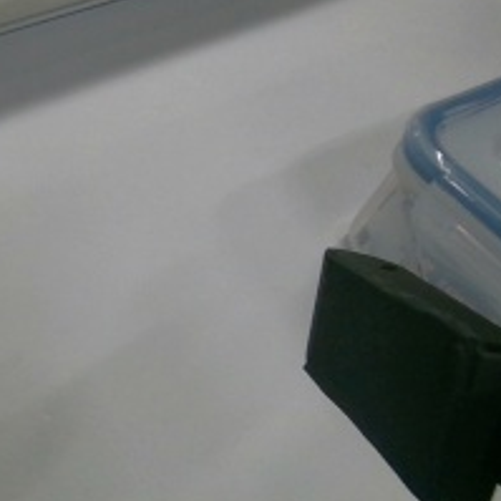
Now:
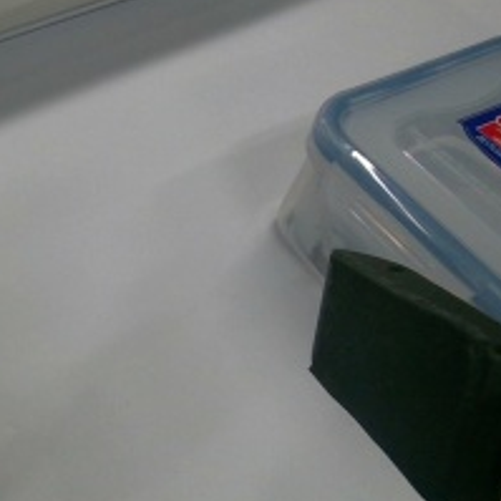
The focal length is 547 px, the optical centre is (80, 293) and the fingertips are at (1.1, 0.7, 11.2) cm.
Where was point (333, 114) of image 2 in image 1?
[427, 127]
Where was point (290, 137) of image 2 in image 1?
[365, 147]
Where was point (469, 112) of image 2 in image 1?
out of view
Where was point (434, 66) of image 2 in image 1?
out of view
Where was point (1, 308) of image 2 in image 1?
[16, 305]
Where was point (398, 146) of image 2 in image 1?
out of view
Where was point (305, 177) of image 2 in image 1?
[385, 193]
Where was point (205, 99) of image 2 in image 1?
[269, 105]
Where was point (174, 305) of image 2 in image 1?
[218, 314]
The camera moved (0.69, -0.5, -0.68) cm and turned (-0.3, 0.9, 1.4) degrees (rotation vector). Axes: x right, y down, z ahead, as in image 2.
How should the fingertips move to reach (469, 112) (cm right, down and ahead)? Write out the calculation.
Same point in image 1: out of view, so can't triangulate
Depth by eye ≈ 16.7 cm
Right of the camera = (x − centre x) × depth ÷ focal length = (469 − 80) × 16.7 ÷ 547 = 11.9 cm
Down from the camera = (y − centre y) × depth ÷ focal length = (112 − 293) × 16.7 ÷ 547 = -5.5 cm
From the fingertips = (right, down, depth) − fingertips = (11.9, -5.5, 16.7) − (1.1, 0.7, 11.2) = (10.8, -6.2, 5.5) cm
Between the fingers? no
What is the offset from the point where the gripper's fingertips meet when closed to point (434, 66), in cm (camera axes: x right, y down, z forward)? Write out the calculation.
Same point in image 1: out of view, so can't triangulate
Depth by eye ≈ 17.7 cm
Right of the camera ≈ 11.6 cm
Down from the camera ≈ -7.4 cm
From the fingertips = (right, down, depth) − fingertips = (11.6, -7.4, 17.7) − (1.1, 0.7, 11.2) = (10.5, -8.1, 6.5) cm
Between the fingers? no
